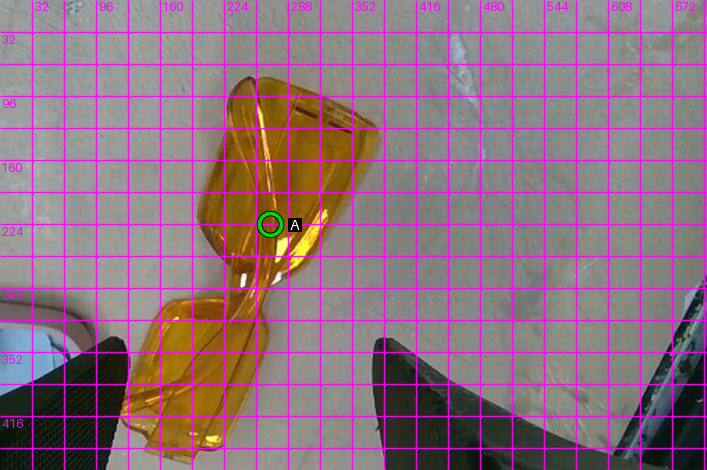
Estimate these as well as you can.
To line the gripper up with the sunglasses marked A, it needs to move 0.005 m to the right.
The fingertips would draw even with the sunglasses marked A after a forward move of 0.049 m.
